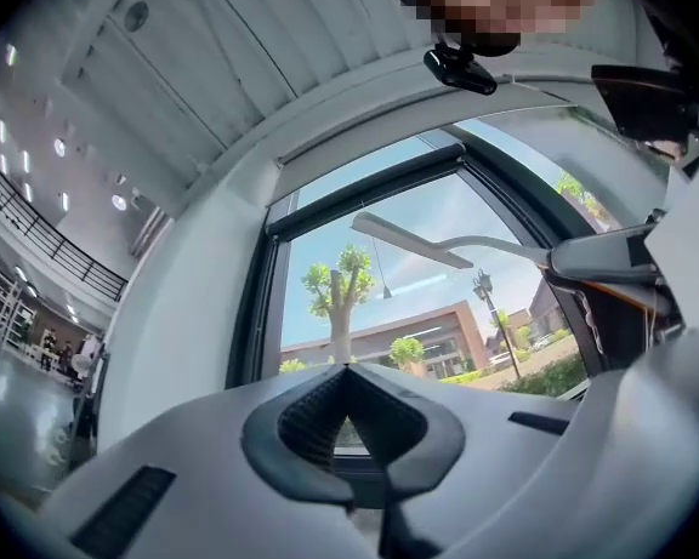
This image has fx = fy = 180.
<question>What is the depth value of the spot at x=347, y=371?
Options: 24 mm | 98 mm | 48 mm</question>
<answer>98 mm</answer>
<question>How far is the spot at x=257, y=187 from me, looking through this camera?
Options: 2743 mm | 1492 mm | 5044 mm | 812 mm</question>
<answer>812 mm</answer>
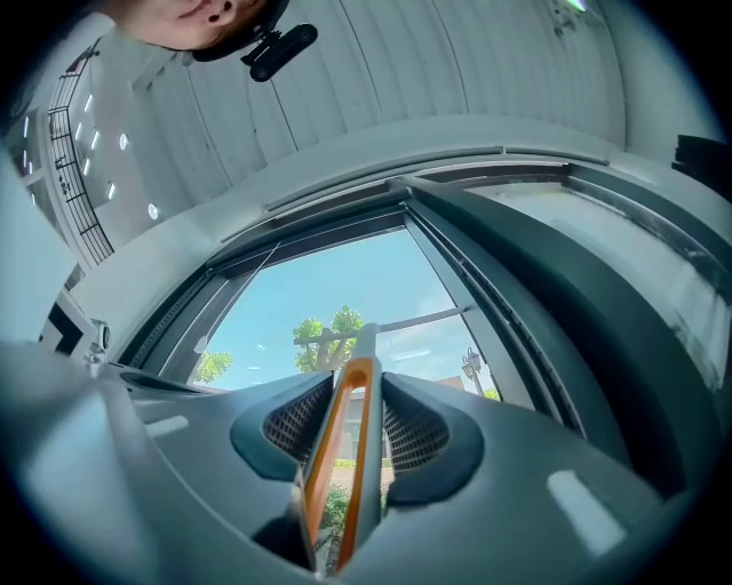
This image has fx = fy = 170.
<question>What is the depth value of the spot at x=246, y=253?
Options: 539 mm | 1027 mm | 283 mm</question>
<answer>539 mm</answer>
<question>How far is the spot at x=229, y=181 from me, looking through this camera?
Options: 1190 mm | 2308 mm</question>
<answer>1190 mm</answer>
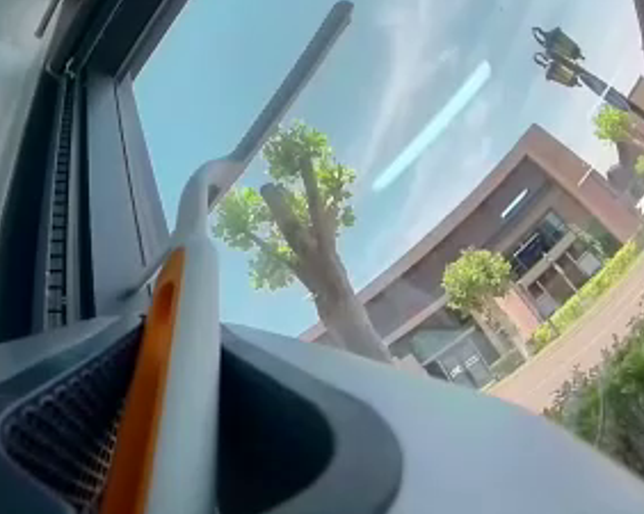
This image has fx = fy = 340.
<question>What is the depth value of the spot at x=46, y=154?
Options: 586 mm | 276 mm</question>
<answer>276 mm</answer>
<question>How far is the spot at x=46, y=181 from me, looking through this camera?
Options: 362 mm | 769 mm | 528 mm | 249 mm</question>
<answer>249 mm</answer>
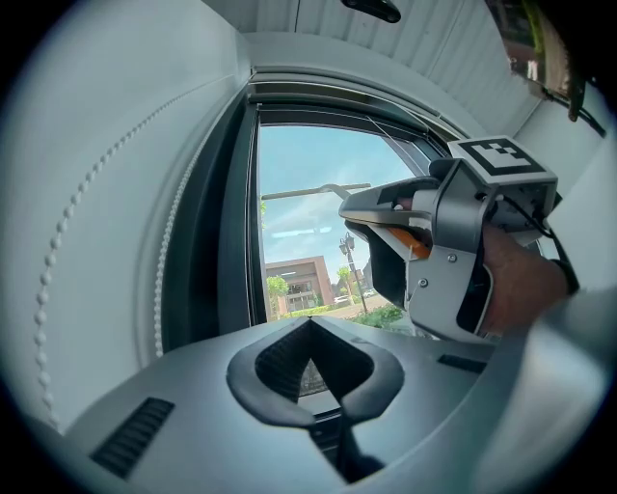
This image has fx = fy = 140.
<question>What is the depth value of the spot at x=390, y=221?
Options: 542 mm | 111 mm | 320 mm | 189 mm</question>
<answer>111 mm</answer>
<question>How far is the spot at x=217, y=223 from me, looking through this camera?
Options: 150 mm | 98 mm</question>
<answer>150 mm</answer>
